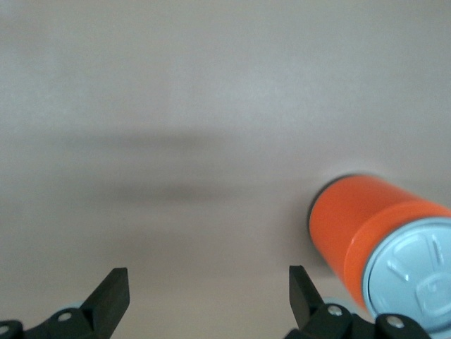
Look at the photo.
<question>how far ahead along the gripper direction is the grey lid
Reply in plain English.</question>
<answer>In the pointing direction, the distance still to close between the jaws and the grey lid is 0.155 m.</answer>
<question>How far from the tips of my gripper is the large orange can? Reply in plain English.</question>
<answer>From the fingertips, the distance to the large orange can comes to 0.262 m.</answer>
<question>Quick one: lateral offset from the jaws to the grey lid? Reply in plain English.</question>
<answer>Lining my fingers up with the grey lid takes a sideways move of 0.233 m to the right.</answer>
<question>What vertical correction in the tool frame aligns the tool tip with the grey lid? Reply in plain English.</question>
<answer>In the end effector frame, the vertical misalignment between the approach axis and the grey lid is 0.082 m down.</answer>
